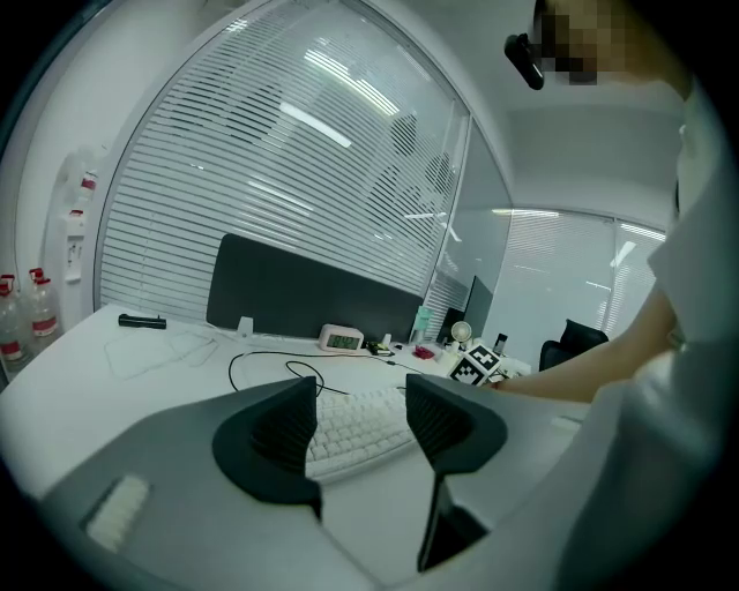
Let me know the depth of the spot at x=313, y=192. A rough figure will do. 48 cm
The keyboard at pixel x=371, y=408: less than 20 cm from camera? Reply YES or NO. NO
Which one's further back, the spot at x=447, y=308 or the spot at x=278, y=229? the spot at x=447, y=308
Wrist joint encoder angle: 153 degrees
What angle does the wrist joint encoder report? The wrist joint encoder reports an angle of 153 degrees.
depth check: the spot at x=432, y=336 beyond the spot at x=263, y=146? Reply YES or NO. YES
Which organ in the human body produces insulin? Insulin is produced by the pancreas.
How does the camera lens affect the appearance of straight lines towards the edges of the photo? They appear curved, as with a fisheye lens.
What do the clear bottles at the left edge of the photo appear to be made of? They appear to be made of transparent plastic.
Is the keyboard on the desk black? No, it is white.
